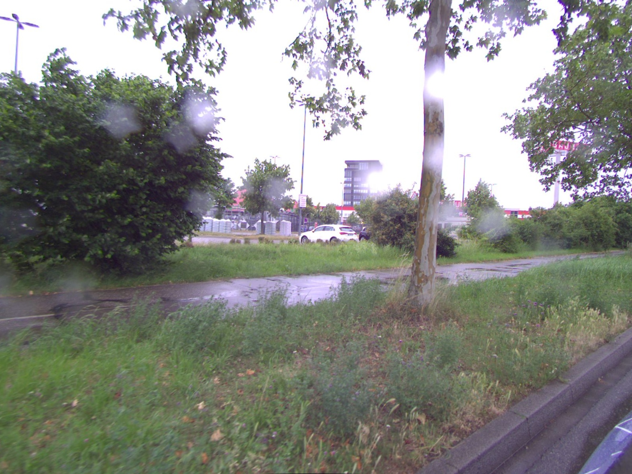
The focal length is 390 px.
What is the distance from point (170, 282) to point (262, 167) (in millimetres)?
29685

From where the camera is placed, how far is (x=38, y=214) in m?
8.81

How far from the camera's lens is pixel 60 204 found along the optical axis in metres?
9.77

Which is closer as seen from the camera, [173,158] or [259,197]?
[173,158]

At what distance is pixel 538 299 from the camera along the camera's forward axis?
21.4ft

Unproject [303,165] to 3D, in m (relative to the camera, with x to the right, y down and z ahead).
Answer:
(-1.19, -6.55, 37.15)

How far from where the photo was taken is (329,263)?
42.7 feet

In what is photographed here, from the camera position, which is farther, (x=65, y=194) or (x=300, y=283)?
(x=300, y=283)

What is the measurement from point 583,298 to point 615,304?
109 cm

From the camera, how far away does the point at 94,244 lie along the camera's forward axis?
8424 mm

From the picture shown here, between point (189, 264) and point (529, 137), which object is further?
point (529, 137)

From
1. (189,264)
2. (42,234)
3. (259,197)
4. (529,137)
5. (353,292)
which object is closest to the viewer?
(353,292)

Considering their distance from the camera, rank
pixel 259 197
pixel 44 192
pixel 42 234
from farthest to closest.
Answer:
1. pixel 259 197
2. pixel 42 234
3. pixel 44 192

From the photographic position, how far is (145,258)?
10331 millimetres

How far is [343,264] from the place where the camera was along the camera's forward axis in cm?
1328

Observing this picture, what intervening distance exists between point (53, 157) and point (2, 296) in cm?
270

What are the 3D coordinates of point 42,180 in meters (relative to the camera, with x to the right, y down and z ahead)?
(-6.81, -1.34, 9.69)

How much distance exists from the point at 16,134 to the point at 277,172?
29.6 m

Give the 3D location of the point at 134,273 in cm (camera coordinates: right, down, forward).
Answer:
(-433, 85, 931)

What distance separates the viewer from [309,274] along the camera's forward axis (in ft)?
37.9

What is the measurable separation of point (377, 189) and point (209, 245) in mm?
8120

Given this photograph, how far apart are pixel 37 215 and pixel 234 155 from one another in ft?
14.7

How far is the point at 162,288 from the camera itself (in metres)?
8.38
